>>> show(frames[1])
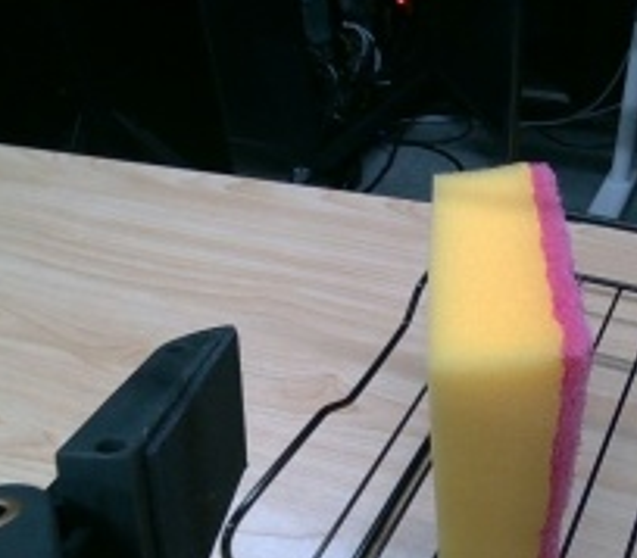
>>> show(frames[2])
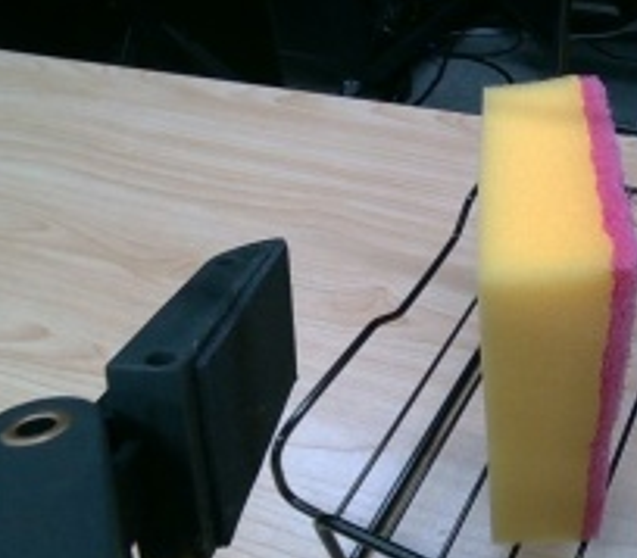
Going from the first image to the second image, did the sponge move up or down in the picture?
up

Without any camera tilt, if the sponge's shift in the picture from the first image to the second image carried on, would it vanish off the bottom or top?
top

